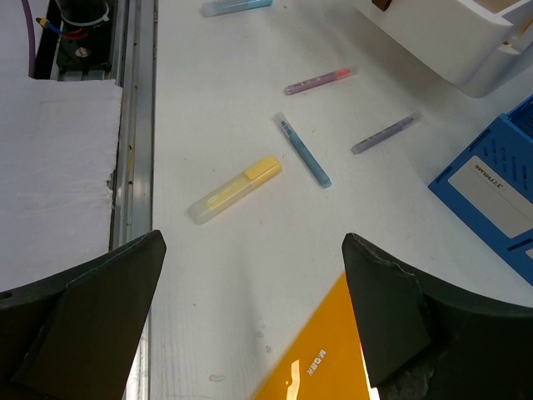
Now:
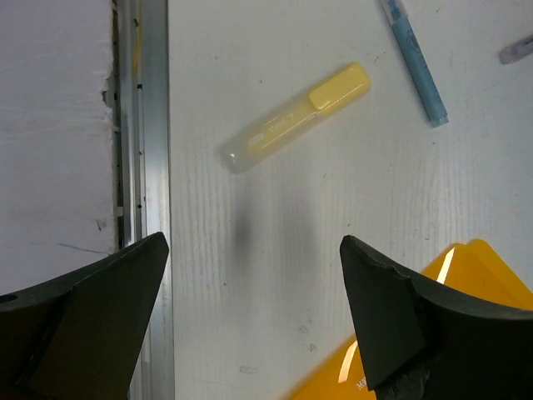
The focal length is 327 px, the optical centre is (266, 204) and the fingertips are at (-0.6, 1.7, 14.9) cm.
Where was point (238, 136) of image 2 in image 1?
[200, 200]
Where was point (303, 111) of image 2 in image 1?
[242, 181]
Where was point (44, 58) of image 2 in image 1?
[67, 163]
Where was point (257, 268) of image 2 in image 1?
[219, 290]
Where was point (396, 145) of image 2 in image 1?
[303, 200]
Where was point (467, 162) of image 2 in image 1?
[349, 207]
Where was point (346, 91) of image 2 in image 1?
[268, 168]
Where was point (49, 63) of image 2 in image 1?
[70, 166]
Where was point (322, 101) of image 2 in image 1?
[253, 174]
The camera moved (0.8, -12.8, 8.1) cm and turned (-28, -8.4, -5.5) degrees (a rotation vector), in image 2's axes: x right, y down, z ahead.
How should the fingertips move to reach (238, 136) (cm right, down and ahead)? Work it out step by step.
Same point in image 1: (200, 200)
Lens distortion: small
With the camera's turn undone = (200, 200) rotated by (28, 8.4, 5.5) degrees = (253, 22)
Disparity in y = 22 − 136 = -114 px
Pixels from centre = 22 − 204 = -182 px
Depth = (focal length × move down − pixels from centre × move ahead) ÷ disparity = (327 × (-12.8) − (-182) × 8.1) ÷ (-114) = (-4185.6 − (-1474.2)) ÷ (-114) = -2711.4 ÷ (-114) = 23.8 cm
Right of the camera = (x − centre x) × depth ÷ focal length = (238 − 266) × 23.8 ÷ 327 = -2.0 cm
Down from the camera = (y − centre y) × depth ÷ focal length = (136 − 204) × 23.8 ÷ 327 = -4.9 cm
Offset = (right, down, depth) − fingertips = (-2.0, -4.9, 23.8) − (-0.6, 1.7, 14.9) = (-1.4, -6.6, 8.9) cm
Would closing now pinch that exact spot? no
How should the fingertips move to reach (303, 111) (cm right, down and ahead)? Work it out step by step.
Same point in image 1: (242, 181)
Lens distortion: small
With the camera's turn undone = (242, 181) rotated by (28, 8.4, 5.5) degrees = (303, -1)
Disparity in y = -1 − 111 = -112 px
Pixels from centre = -1 − 204 = -205 px
Depth = (focal length × move down − pixels from centre × move ahead) ÷ disparity = (327 × (-12.8) − (-205) × 8.1) ÷ (-112) = (-4185.6 − (-1660.5)) ÷ (-112) = -2525.1 ÷ (-112) = 22.5 cm
Right of the camera = (x − centre x) × depth ÷ focal length = (303 − 266) × 22.5 ÷ 327 = 2.5 cm
Down from the camera = (y − centre y) × depth ÷ focal length = (111 − 204) × 22.5 ÷ 327 = -6.4 cm
Offset = (right, down, depth) − fingertips = (2.5, -6.4, 22.5) − (-0.6, 1.7, 14.9) = (3.1, -8.1, 7.6) cm
Would closing now pinch that exact spot? no
